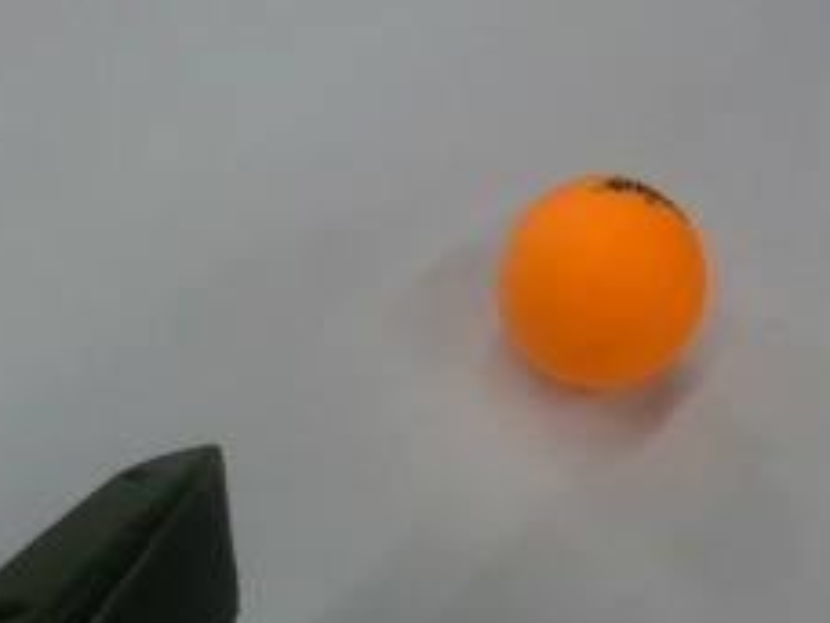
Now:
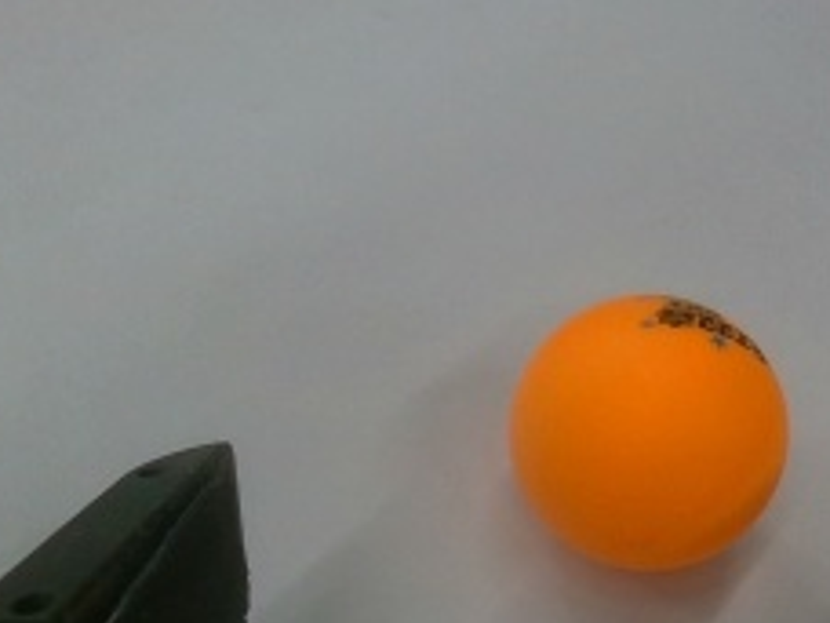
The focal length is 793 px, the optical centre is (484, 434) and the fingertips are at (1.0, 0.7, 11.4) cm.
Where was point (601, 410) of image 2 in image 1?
[564, 255]
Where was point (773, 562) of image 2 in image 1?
[705, 397]
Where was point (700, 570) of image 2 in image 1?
[643, 385]
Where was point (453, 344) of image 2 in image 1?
[446, 241]
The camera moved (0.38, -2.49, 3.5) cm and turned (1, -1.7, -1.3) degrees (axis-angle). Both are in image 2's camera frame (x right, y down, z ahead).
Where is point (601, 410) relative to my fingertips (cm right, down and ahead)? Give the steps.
Match in image 1: (564, 255)
Lens distortion: small
Without the rotation = (564, 255) rotated by (-1, 1.7, 1.3) degrees = (591, 271)
Shift in y = 271 − 410 = -139 px
Pixels from centre = 271 − 434 = -163 px
Depth = (focal length × move down − pixels from centre × move ahead) ÷ shift = (793 × (-2.49) − (-163) × 3.5) ÷ (-139) = (-1974.57 − (-570.5)) ÷ (-139) = -1404.07 ÷ (-139) = 10.1 cm
Right of the camera = (x − centre x) × depth ÷ focal length = (601 − 484) × 10.1 ÷ 793 = 1.5 cm
Down from the camera = (y − centre y) × depth ÷ focal length = (410 − 434) × 10.1 ÷ 793 = -0.3 cm
Offset = (right, down, depth) − fingertips = (1.5, -0.3, 10.1) − (1.0, 0.7, 11.4) = (0.5, -1.0, -1.3) cm
Between the fingers? maybe
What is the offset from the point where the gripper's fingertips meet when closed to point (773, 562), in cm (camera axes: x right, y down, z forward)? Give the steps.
Match in image 1: (705, 397)
Lens distortion: small
Without the rotation = (705, 397) rotated by (-1, 1.7, 1.3) degrees = (731, 416)
Shift in y = 416 − 562 = -146 px
Pixels from centre = 416 − 434 = -18 px
Depth = (focal length × move down − pixels from centre × move ahead) ÷ shift = (793 × (-2.49) − (-18) × 3.5) ÷ (-146) = (-1974.57 − (-63)) ÷ (-146) = -1911.57 ÷ (-146) = 13.1 cm
Right of the camera = (x − centre x) × depth ÷ focal length = (773 − 484) × 13.1 ÷ 793 = 4.8 cm
Down from the camera = (y − centre y) × depth ÷ focal length = (562 − 434) × 13.1 ÷ 793 = 2.1 cm
Offset = (right, down, depth) − fingertips = (4.8, 2.1, 13.1) − (1.0, 0.7, 11.4) = (3.8, 1.4, 1.7) cm
Between the fingers? no
